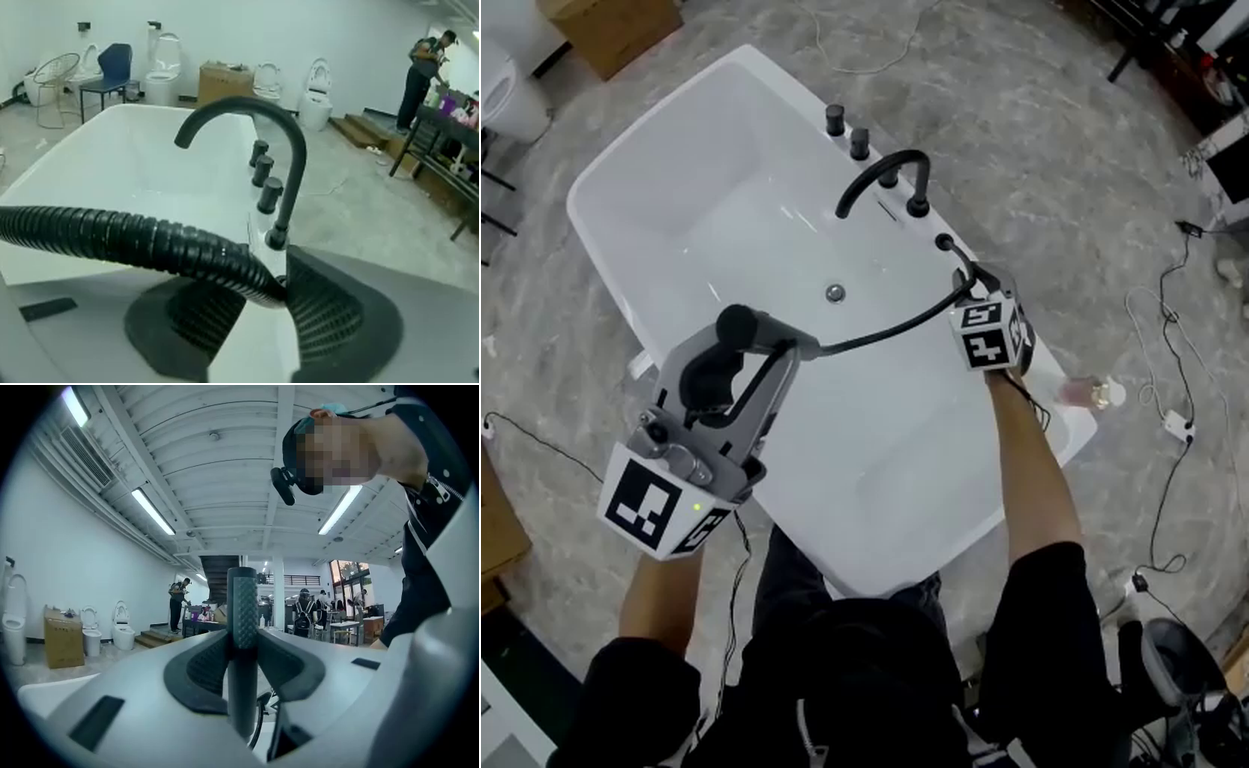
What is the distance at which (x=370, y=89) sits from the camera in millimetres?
2662

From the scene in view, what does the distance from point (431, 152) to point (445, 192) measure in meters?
0.478

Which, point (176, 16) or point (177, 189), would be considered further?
point (176, 16)

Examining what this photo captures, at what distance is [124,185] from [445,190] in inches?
107.36

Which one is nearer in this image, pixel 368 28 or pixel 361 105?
pixel 368 28

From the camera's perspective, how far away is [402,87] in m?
2.617

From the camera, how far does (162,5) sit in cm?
187.8

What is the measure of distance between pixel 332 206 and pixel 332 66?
235.3 cm

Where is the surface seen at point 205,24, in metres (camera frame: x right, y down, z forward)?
(-0.511, -2.128, 2.062)

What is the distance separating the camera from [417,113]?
4.484 ft

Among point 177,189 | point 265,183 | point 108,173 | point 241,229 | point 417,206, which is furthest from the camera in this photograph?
point 417,206

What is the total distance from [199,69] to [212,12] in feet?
2.604

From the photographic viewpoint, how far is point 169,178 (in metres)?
1.072

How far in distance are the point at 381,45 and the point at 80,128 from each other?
382.6cm

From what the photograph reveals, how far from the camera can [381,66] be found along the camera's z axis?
2383mm

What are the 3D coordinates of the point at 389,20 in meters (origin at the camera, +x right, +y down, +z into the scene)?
(2.318, -2.606, 1.895)

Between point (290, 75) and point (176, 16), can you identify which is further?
point (290, 75)

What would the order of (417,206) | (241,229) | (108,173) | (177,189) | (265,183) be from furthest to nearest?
(417,206) > (177,189) > (108,173) > (241,229) > (265,183)

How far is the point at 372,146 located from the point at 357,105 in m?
1.071

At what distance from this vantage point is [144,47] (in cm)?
220.4

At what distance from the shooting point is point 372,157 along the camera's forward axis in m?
2.125

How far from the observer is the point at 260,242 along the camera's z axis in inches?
16.54

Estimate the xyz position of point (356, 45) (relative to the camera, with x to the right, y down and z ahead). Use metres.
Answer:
(1.738, -2.158, 2.206)
